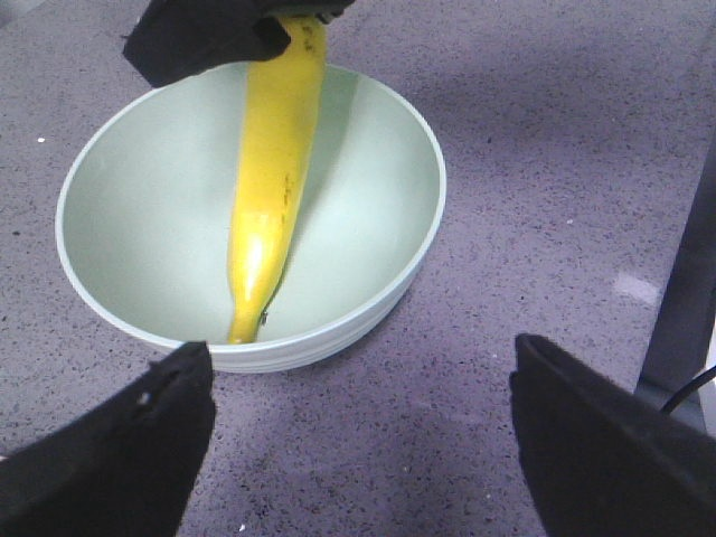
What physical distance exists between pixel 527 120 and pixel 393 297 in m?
0.257

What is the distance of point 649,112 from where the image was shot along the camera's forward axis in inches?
17.50

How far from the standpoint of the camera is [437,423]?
30.1 centimetres

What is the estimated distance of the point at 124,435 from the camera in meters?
0.075

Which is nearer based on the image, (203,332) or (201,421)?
(201,421)

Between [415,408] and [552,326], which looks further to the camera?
[552,326]

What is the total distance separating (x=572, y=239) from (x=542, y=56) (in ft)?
0.660

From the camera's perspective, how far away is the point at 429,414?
30.4 cm

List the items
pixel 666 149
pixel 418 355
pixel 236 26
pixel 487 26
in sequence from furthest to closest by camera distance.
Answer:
1. pixel 487 26
2. pixel 666 149
3. pixel 418 355
4. pixel 236 26

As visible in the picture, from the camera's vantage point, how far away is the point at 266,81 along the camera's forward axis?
0.275m

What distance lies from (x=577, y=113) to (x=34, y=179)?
41.8 centimetres

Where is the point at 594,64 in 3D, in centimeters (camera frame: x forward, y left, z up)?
(48.2, -20.4, 15.7)

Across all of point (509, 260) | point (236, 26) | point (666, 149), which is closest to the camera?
point (236, 26)

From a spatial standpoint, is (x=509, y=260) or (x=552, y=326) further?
(x=509, y=260)

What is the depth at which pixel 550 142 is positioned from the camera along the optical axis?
1.400 ft

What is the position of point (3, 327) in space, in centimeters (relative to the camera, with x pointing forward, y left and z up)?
(33.5, 21.3, -4.9)

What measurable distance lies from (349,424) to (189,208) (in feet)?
0.547

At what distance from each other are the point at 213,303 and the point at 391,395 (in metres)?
0.116

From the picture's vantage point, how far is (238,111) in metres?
0.360

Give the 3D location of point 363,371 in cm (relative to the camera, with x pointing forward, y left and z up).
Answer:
(31.8, -0.2, -7.2)

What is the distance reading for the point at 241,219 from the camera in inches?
12.24

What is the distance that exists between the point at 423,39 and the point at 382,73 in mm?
61

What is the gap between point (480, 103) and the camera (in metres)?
0.454
